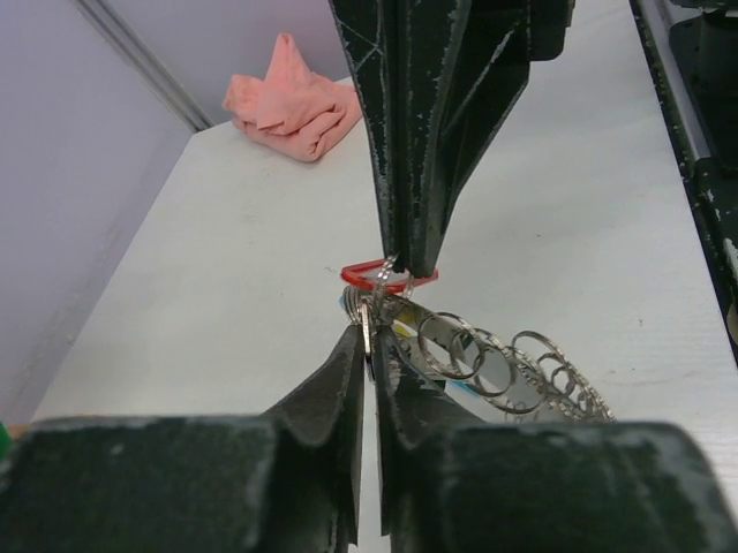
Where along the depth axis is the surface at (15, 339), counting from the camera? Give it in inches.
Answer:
22.0 in
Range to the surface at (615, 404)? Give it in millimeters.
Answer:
273 mm
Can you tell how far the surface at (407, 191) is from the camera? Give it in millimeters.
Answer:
118 mm
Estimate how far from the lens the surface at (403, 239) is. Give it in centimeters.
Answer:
12.5 cm
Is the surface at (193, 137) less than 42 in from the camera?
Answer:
yes
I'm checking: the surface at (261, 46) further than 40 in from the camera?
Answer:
no
